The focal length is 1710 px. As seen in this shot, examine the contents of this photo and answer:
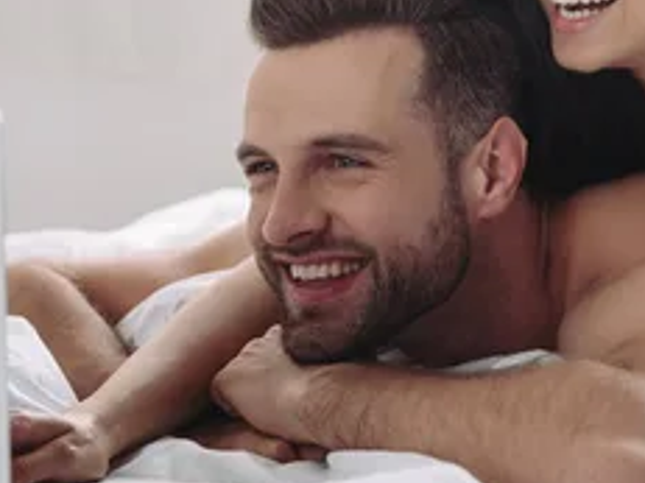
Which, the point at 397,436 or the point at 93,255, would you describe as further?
the point at 93,255

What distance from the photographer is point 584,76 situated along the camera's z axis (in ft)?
4.93

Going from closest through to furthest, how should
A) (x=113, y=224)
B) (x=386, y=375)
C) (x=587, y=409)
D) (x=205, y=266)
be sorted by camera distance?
(x=587, y=409), (x=386, y=375), (x=205, y=266), (x=113, y=224)

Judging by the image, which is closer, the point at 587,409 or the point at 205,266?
the point at 587,409

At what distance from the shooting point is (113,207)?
3.16 meters

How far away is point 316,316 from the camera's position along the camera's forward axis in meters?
1.32

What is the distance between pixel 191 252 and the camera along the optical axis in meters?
1.86

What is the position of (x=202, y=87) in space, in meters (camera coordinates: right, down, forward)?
(-0.21, -0.27, 3.03)

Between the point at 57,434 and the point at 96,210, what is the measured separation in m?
1.94

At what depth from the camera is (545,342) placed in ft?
4.70

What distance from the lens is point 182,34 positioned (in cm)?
304

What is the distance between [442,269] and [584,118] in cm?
24

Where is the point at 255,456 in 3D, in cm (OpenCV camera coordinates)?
(-5, 16, 128)

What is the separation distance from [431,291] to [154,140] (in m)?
1.79

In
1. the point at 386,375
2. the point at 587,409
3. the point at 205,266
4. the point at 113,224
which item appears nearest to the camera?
the point at 587,409

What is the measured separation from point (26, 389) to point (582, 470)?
0.56 metres

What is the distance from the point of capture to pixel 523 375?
113 centimetres

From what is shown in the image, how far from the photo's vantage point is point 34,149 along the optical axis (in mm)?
3208

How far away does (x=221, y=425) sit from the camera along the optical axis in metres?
1.46

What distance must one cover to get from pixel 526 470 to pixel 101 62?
7.13ft

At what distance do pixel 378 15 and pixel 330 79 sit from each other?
80mm

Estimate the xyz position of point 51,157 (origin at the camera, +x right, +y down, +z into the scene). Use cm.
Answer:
(-49, -15, 320)

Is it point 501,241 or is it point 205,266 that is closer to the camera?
point 501,241
